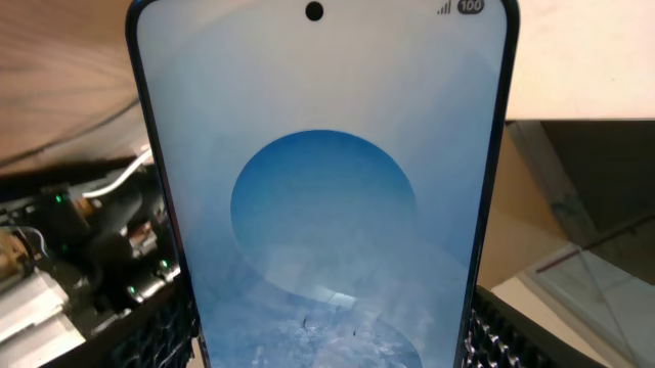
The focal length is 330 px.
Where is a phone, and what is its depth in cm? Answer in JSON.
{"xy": [323, 102], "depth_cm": 7.1}
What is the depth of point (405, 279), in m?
0.09
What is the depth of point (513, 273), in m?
0.93
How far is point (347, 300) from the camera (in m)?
0.09
